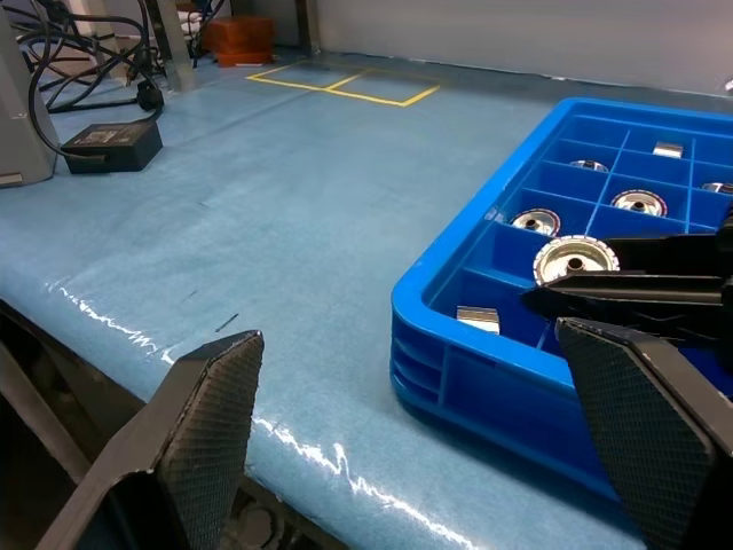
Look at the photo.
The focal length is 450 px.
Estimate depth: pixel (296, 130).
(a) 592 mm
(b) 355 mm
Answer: a
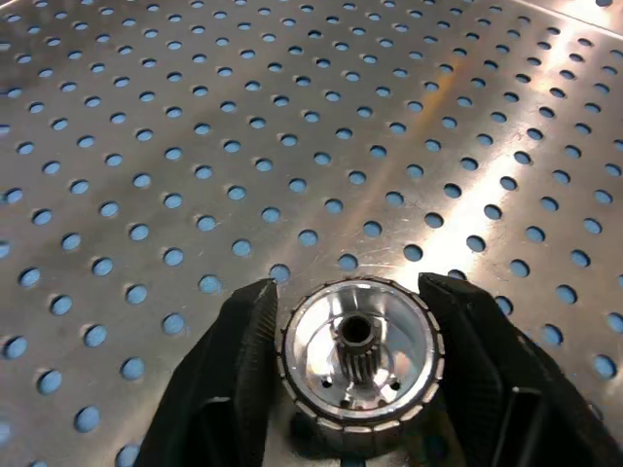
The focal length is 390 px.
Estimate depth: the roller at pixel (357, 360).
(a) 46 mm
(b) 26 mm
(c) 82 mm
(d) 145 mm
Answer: c
